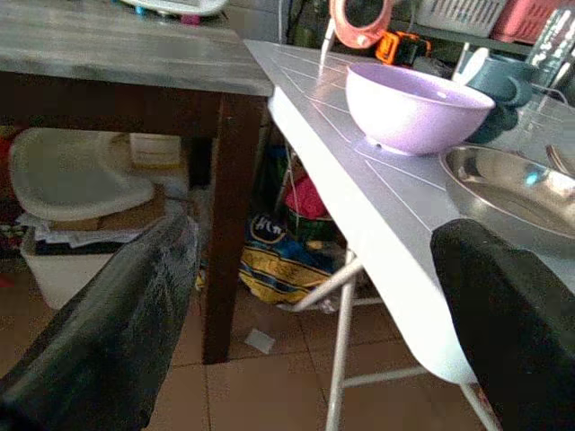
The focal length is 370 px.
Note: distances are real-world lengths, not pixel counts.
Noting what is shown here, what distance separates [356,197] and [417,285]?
0.093 metres

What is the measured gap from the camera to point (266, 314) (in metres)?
1.019

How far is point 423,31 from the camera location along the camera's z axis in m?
0.843

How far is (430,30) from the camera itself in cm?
84.4

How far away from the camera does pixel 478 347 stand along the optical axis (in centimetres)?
7.9

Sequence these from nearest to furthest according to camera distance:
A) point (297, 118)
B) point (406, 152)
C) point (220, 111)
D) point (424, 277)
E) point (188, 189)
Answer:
point (424, 277)
point (406, 152)
point (297, 118)
point (220, 111)
point (188, 189)

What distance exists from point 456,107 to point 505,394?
0.885 feet

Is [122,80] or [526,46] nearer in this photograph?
[122,80]

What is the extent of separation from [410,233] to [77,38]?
520 millimetres

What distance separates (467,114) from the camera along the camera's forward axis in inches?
11.86

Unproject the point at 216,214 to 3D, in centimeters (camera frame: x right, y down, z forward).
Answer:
(-11.7, 0.7, 61.0)

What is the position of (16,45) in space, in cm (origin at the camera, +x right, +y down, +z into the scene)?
(-31.7, -19.3, 43.0)

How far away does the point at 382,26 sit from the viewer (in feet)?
2.522

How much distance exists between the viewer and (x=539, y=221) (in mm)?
276

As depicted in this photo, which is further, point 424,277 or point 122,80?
point 122,80

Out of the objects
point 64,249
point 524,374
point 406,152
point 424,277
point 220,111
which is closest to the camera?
point 524,374

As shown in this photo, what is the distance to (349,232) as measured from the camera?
0.942 ft

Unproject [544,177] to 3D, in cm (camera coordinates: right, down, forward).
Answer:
(21.8, -2.8, 31.1)

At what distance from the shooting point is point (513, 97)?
372 millimetres

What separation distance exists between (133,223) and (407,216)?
0.752 meters

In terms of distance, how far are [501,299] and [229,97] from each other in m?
0.479

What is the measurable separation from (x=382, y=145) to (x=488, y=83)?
5.42 inches
